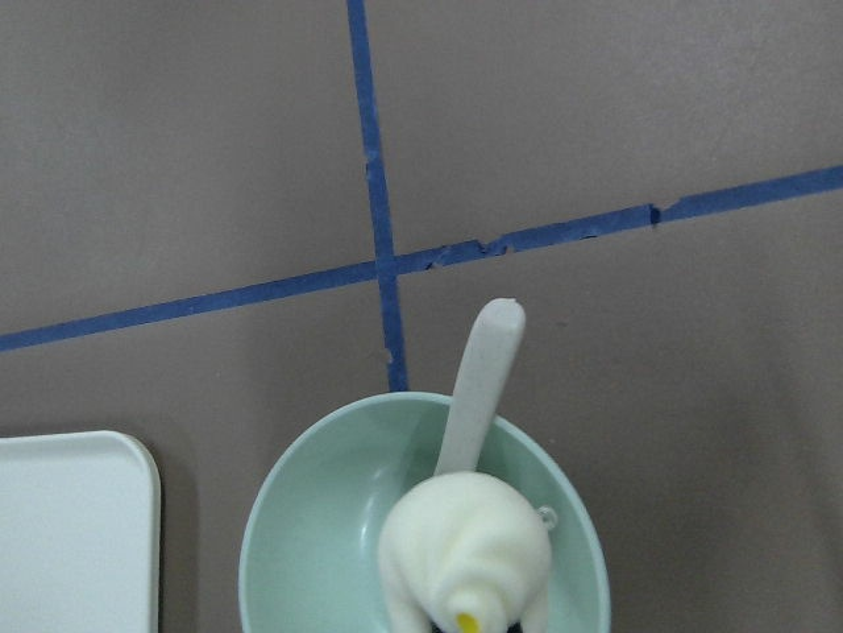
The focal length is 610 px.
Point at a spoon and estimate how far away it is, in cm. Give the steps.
Pixel: (480, 375)
Edge pixels: (456, 380), (501, 396)
Size in the image = √((501 − 456)² + (396 − 380)²) = 48 px
Actual size ≈ 1.7 cm
Depth = focal length × actual size / size in the image = 610 × 1.7 / 48 = 21.6 cm
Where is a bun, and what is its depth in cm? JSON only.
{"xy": [465, 543], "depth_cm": 17.8}
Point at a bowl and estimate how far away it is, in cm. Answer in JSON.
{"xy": [291, 528], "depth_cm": 24.7}
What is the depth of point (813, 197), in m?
0.25
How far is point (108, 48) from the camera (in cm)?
38.3
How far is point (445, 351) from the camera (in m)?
0.28
